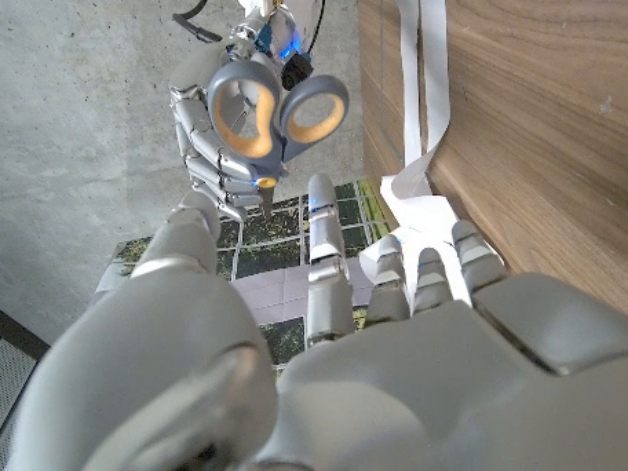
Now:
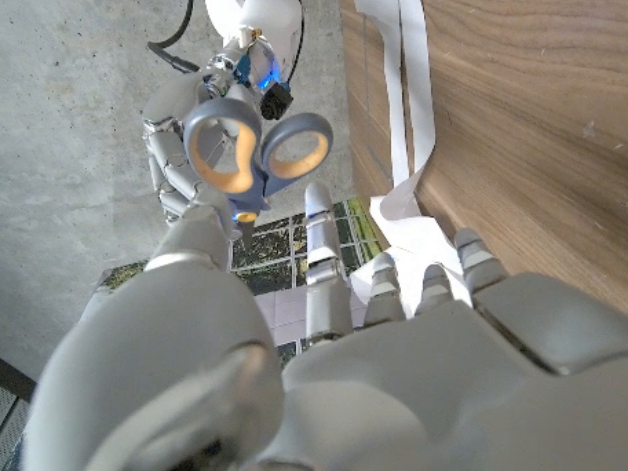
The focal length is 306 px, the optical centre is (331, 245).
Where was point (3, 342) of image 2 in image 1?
[23, 309]
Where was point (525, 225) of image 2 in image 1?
[536, 203]
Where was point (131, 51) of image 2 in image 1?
[145, 23]
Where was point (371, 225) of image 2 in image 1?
[380, 206]
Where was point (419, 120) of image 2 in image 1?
[434, 98]
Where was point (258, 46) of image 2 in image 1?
[279, 15]
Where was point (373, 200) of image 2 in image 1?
[384, 179]
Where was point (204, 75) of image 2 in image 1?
[227, 44]
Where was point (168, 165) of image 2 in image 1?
[194, 131]
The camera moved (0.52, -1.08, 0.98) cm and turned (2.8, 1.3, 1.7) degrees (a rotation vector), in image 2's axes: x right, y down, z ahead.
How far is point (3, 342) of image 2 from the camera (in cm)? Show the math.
In image 1: (23, 309)
Lens distortion: small, but non-square pixels can throw off triangulation
Depth by eye ≈ 121.0 cm
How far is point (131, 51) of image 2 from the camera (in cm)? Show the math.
In image 1: (145, 23)
Lens distortion: small, but non-square pixels can throw off triangulation
Depth by eye ≈ 76.2 cm
